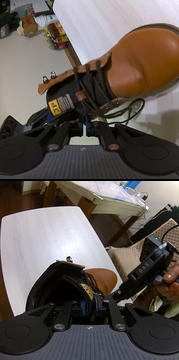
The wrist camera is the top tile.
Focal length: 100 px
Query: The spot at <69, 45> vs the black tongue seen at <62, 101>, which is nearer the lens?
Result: black tongue seen at <62, 101>
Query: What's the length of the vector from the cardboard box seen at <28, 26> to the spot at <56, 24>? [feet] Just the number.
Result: 1.7
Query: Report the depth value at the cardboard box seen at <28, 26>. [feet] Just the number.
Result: 4.4
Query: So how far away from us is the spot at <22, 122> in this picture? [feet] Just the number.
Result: 4.4
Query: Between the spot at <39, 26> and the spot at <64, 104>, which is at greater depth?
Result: spot at <39, 26>
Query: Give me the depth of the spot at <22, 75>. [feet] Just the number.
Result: 4.8
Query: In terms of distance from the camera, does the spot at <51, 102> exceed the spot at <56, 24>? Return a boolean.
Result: False
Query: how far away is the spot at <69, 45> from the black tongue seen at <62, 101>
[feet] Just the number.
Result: 6.0
